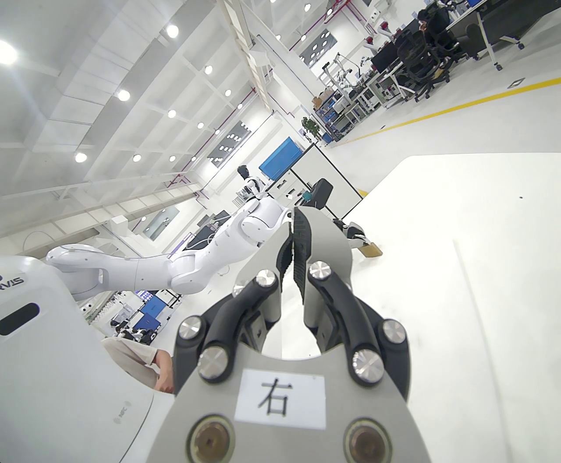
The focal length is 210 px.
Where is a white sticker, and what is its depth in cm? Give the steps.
Position in the image: (269, 397)
Edges: (238, 394), (325, 403)
Size in pixels = √((325 - 238)² + (403 - 394)²) = 87 px
Physical size ≈ 2.2 cm
Depth = focal length · physical size / size in pixels = 210 · 2.2 / 87 = 5.3 cm
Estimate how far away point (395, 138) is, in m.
3.04
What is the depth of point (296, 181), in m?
2.25
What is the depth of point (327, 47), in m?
5.32
